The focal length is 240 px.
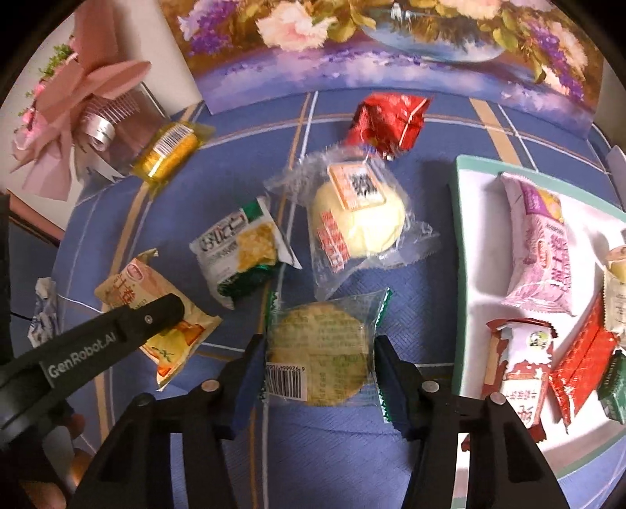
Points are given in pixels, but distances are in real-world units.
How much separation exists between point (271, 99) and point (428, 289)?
11.45 inches

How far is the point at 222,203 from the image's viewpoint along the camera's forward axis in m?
0.203

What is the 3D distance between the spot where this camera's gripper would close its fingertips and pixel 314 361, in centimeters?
2.7

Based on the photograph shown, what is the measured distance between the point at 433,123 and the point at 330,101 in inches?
4.63

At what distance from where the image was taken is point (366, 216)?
11.9cm

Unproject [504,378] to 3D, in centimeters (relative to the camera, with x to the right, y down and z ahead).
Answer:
(10.2, 5.6, 9.2)

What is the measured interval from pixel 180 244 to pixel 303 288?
133 millimetres

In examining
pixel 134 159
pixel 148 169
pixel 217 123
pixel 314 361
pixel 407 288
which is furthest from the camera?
pixel 134 159

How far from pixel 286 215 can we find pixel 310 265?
47mm

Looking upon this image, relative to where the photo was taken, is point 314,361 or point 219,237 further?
point 219,237

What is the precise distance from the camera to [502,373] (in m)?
0.094

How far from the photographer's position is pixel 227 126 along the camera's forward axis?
0.248 meters

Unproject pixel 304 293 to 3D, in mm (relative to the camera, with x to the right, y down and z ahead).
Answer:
(-8, 12, 161)

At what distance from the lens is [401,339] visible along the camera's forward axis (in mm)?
138

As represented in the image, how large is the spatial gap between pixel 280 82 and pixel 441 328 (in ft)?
1.026

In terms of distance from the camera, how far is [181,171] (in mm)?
240

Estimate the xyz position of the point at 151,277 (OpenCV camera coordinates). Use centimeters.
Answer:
(-11.3, 0.1, 13.5)

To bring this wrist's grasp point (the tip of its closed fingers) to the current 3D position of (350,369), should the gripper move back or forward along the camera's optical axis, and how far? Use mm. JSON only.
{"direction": "back", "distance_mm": 31}

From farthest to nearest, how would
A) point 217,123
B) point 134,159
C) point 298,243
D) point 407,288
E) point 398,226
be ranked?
1. point 134,159
2. point 217,123
3. point 298,243
4. point 407,288
5. point 398,226

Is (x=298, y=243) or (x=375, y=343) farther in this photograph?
(x=298, y=243)

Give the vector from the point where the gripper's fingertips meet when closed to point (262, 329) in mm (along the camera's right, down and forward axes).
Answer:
(-39, 1, 30)

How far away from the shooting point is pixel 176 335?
12.5cm

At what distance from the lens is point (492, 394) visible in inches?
2.38

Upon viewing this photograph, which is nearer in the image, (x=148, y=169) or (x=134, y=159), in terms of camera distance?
(x=148, y=169)

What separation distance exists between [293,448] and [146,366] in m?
0.152

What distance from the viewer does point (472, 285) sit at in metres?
0.133

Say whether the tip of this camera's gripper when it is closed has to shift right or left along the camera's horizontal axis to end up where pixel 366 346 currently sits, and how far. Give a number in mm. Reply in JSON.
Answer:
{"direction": "right", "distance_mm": 21}
